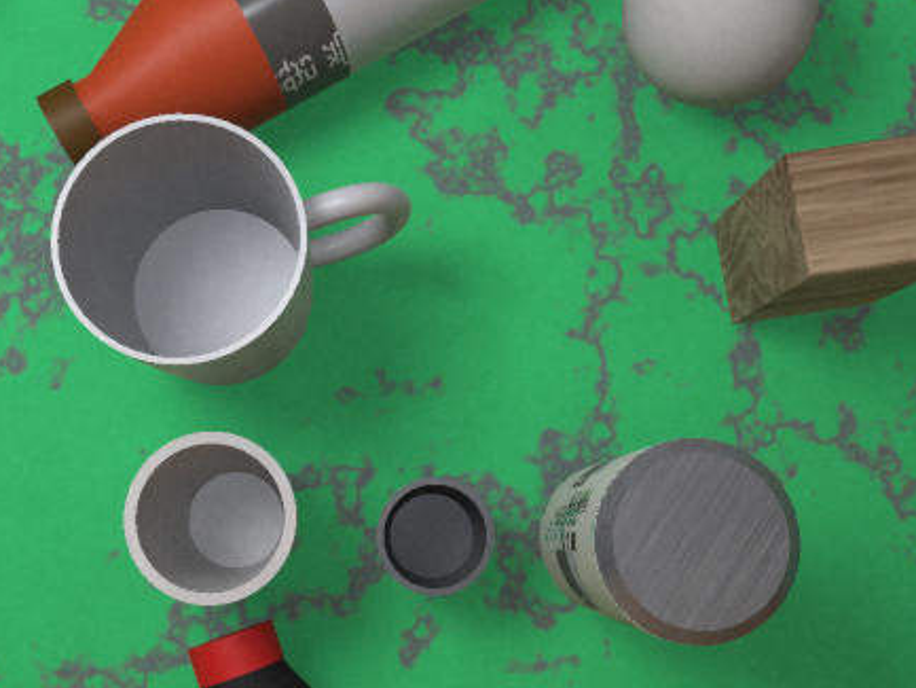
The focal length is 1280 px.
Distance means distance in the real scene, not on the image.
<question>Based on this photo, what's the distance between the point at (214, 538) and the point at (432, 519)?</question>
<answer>3.1 in</answer>
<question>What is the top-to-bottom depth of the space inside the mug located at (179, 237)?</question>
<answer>3.5 in</answer>
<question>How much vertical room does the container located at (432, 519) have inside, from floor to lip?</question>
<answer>1.6 in</answer>
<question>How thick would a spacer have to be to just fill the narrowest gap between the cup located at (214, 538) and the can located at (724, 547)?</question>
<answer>3.2 in</answer>
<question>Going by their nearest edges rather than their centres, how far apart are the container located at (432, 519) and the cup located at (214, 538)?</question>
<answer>1.0 in</answer>
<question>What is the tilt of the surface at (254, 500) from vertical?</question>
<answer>90 deg</answer>
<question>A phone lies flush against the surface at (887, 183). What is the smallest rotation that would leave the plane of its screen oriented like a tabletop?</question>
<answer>0 deg</answer>
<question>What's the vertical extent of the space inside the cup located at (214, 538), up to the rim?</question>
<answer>2.6 in</answer>
